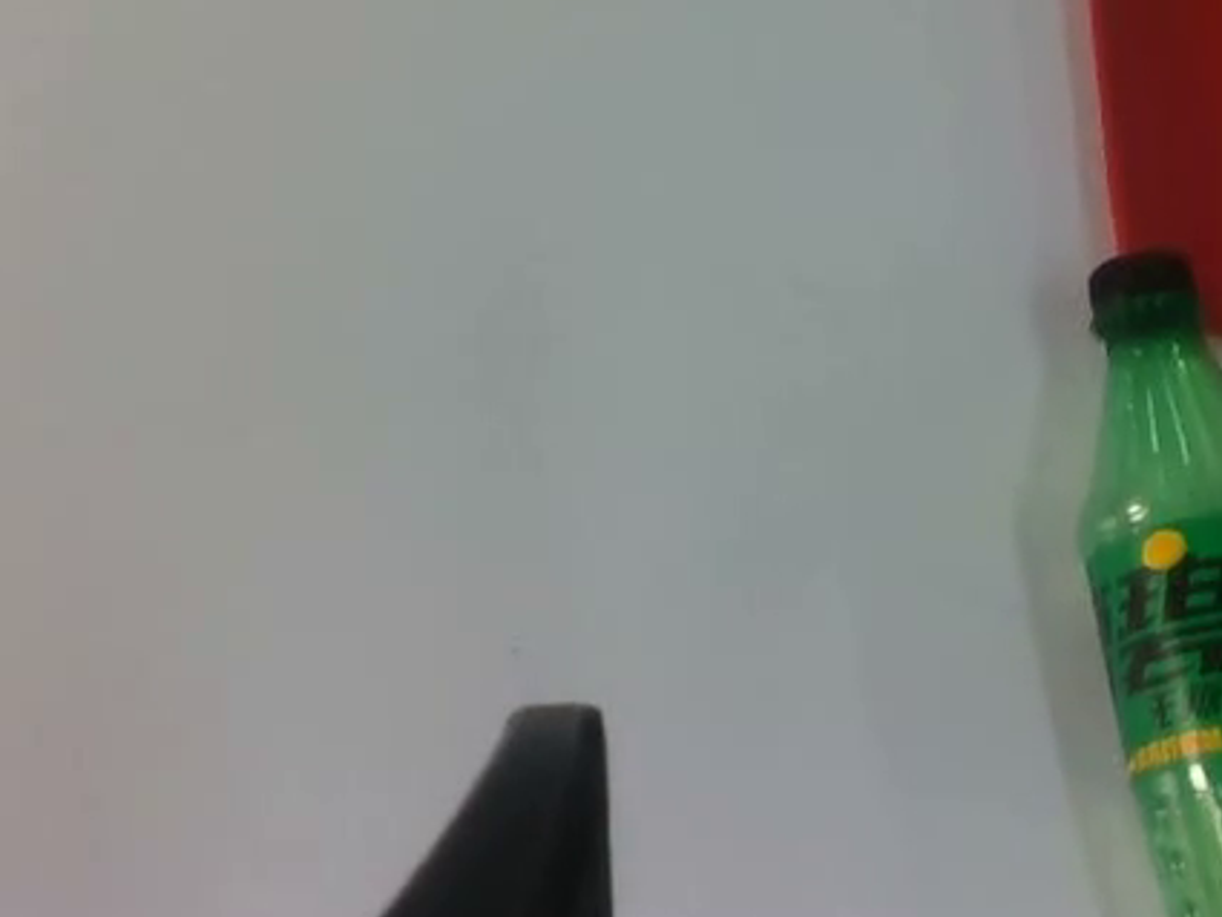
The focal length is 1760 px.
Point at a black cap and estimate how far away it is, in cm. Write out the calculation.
Position in the image: (1142, 294)
Edge pixels: (1090, 301), (1195, 286)
Size in the image = sqrt((1195 - 1090)**2 + (301 - 286)**2) = 106 px
Real size ~ 2.8 cm
Depth = focal length * real size / size in the image = 1760 * 2.8 / 106 = 46.5 cm
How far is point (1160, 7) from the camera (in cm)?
57.1
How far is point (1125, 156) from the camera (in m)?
0.536
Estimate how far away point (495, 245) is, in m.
0.537
